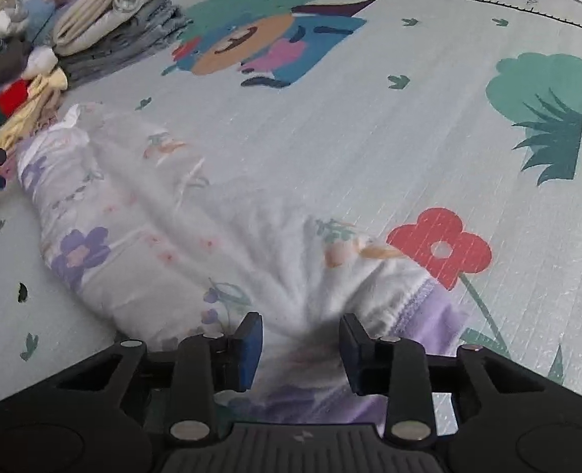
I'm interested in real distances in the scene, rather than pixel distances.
What's the distance between the spot at pixel (226, 292) and the spot at pixel (106, 330)? Roughly is fine. Spell it out. -> Twelve centimetres.
closer one? the spot at pixel (106, 330) / the spot at pixel (226, 292) -> The spot at pixel (226, 292).
Distance from camera: which is greater, the spot at pixel (118, 10) or the spot at pixel (288, 413)? -> The spot at pixel (118, 10).
What's the depth to the spot at pixel (44, 167)? Roughly is fine. Spell it out. -> Thirty-one centimetres.
I want to know how far the spot at pixel (406, 171) is from the spot at pixel (256, 303). Roughly is fine. Spell it out. -> Fourteen centimetres.
Could you estimate how far the spot at pixel (406, 171) is from the camera? Roughly is fine. Spell it out. -> Twenty-four centimetres.
Could you work out the distance between the spot at pixel (288, 413) and the spot at pixel (118, 10)? Roughly is fine. Spell it out. -> Fifty-three centimetres.
